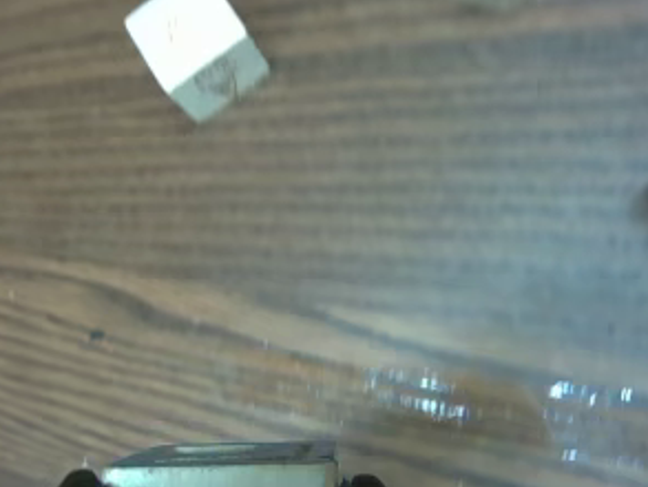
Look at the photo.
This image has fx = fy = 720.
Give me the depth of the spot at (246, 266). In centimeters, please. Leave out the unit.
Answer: 22.6
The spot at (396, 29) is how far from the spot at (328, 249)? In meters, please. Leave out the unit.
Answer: 0.074
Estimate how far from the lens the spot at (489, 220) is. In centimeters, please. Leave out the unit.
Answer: 21.3
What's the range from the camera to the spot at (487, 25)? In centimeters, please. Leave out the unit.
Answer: 22.6
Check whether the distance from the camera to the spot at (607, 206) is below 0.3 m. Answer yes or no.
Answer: Yes.
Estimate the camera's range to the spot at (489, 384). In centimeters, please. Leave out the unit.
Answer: 20.3
